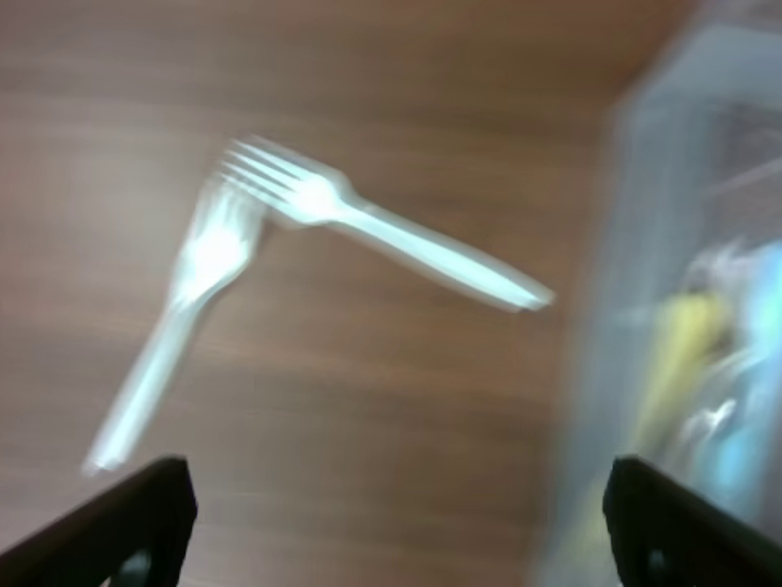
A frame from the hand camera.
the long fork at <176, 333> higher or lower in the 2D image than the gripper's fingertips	higher
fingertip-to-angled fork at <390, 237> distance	20.4cm
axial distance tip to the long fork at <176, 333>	17.8cm
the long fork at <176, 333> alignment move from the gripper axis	left: 12.4cm and down: 7.3cm
